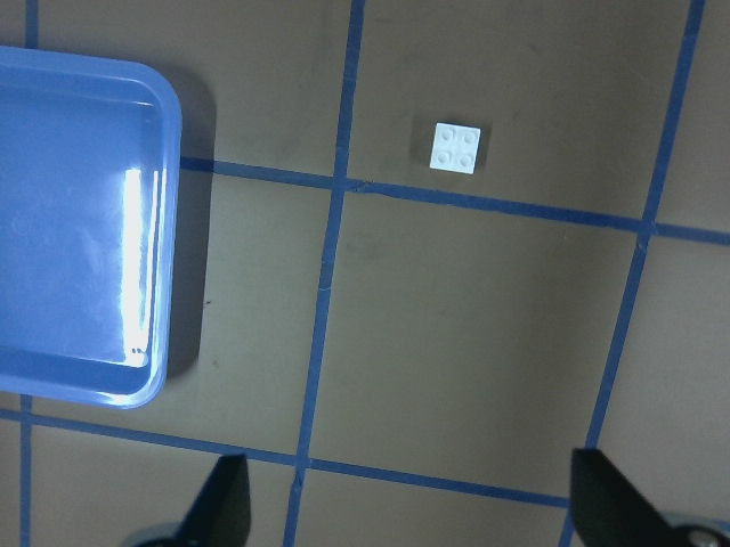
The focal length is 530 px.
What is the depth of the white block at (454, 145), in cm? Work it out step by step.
Real size ≈ 3.1 cm
Edges: (451, 170), (458, 126)
Size in pixels = √((458 - 451)² + (170 - 126)²) = 45 px
Depth = focal length · real size / size in pixels = 530 · 3.1 / 45 = 36.5 cm
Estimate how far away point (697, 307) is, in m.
0.41
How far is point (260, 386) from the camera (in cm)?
44.6
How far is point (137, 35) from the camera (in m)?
0.39
